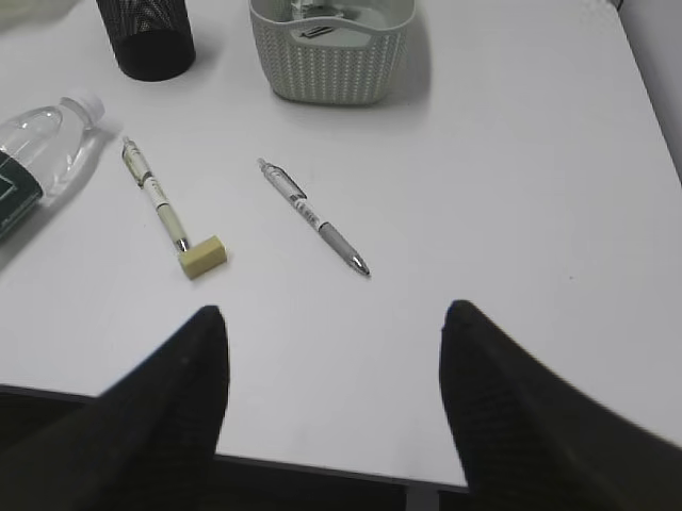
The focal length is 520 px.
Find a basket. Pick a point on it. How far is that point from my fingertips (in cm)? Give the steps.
Where the fingertips would meet: at (338, 345), depth ≈ 12.1 cm
Basket: at (330, 48), depth ≈ 43.7 cm
Forward = object depth - fingertip depth = 43.7 - 12.1 = 31.6 cm
Right of the fingertips ≈ -0.9 cm
Down from the fingertips ≈ -18.2 cm
Straight-line distance = √(forward² + right² + down²) = √(31.6² + (-0.9)² + (-18.2)²) = 36.5 cm
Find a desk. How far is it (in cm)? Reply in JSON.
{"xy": [319, 473], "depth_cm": 31.7}
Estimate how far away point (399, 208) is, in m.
0.433
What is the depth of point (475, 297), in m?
0.387
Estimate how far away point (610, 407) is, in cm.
34.4
